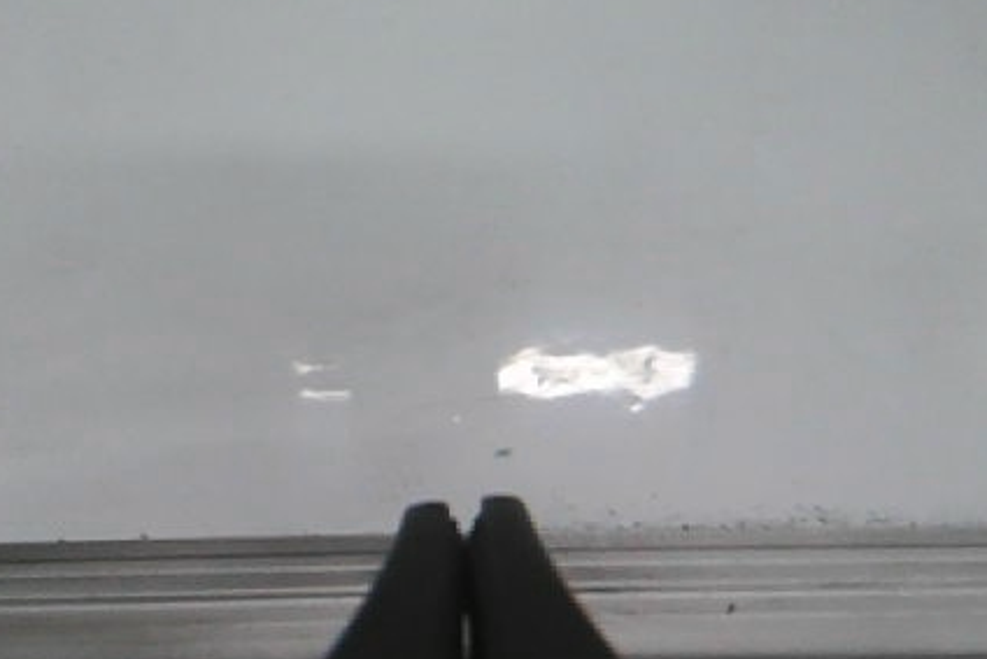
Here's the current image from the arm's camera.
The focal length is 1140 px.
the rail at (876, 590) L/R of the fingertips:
right
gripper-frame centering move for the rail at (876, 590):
6.0 cm to the right, then 3.1 cm down
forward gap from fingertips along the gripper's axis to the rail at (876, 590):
4.1 cm
